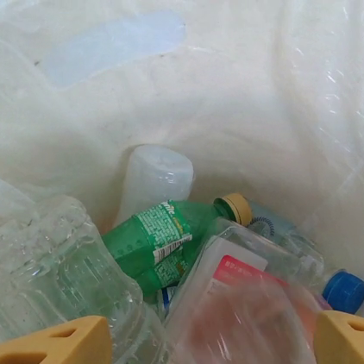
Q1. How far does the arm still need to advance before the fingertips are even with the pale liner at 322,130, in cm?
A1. The remaining forward travel before the fingers are even with the pale liner at 322,130 is 16 centimetres.

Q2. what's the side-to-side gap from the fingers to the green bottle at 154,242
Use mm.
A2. Relative to the jaws, the side-to-side position of the green bottle at 154,242 is 37 millimetres left.

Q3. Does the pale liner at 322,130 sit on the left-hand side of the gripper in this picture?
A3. No

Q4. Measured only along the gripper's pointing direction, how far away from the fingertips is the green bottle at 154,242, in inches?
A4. Measured along the approach axis, the fingertips are short of the green bottle at 154,242 by 5 inches.

